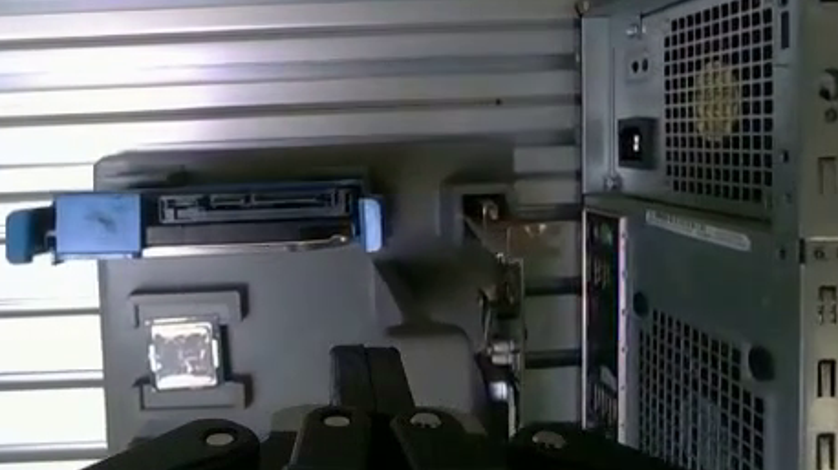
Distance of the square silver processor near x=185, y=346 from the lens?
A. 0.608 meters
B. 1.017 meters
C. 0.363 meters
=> C.
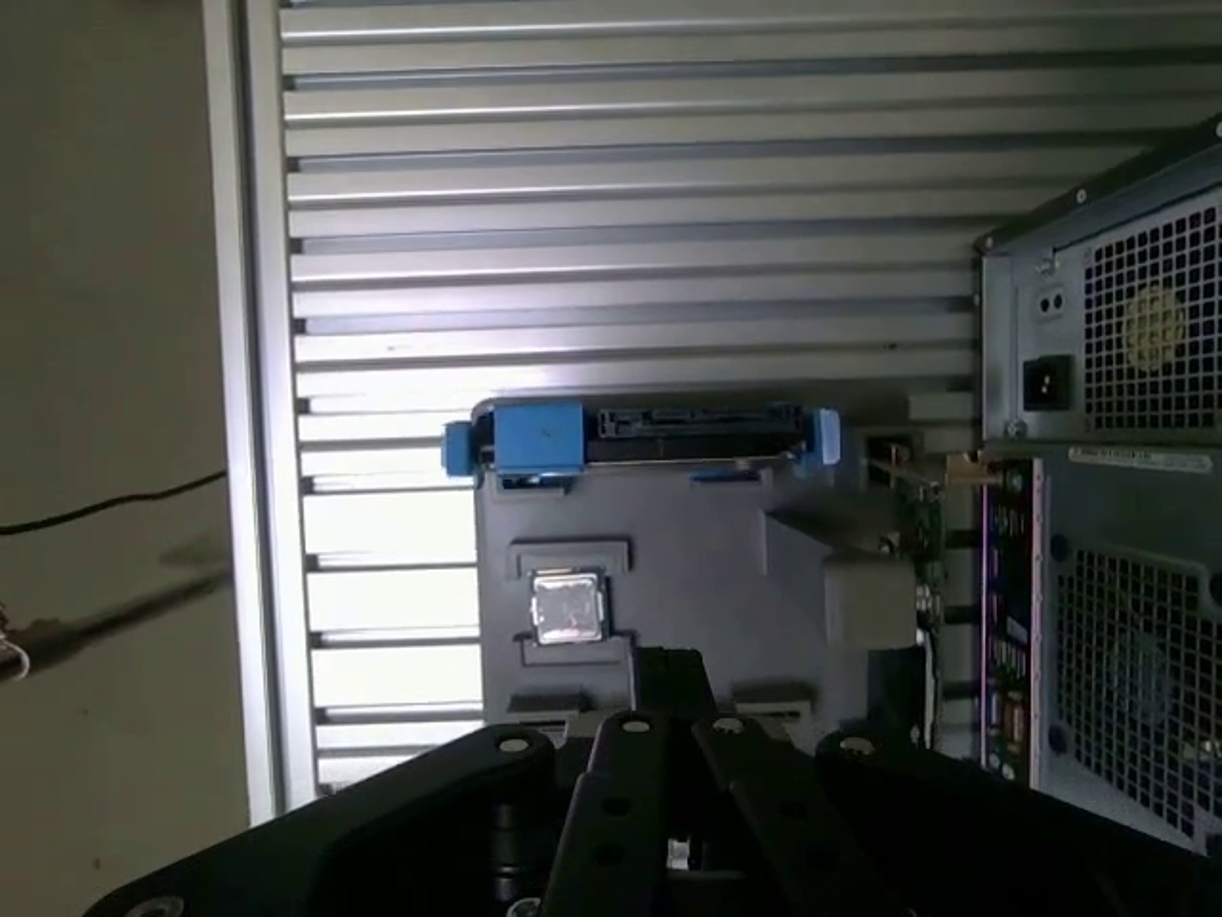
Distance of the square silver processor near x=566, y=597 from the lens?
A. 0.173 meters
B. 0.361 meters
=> B.
